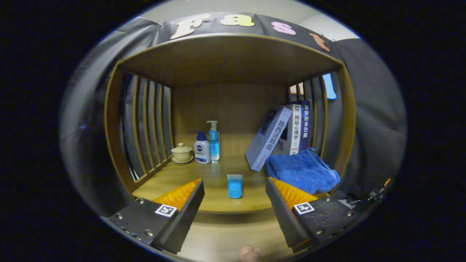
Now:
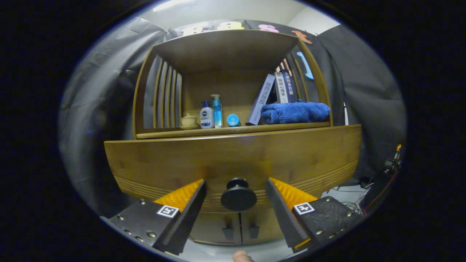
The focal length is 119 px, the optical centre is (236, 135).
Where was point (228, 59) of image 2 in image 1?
[231, 74]
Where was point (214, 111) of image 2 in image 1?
[211, 144]
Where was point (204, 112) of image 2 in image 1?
[199, 147]
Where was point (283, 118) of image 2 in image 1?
hidden
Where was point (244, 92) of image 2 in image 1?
[247, 117]
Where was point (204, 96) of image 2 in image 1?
[198, 119]
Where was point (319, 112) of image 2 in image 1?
[328, 190]
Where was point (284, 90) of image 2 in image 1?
[299, 131]
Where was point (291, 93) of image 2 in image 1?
[305, 135]
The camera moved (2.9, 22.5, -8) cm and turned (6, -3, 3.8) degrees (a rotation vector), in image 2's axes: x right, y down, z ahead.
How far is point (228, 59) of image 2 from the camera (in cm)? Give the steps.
Match in image 1: (231, 74)
Lens distortion: too large to triangulate
Estimated depth ≈ 47.5 cm
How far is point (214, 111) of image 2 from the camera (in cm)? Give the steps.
Match in image 1: (211, 144)
Lens distortion: too large to triangulate
Estimated depth ≈ 54.5 cm
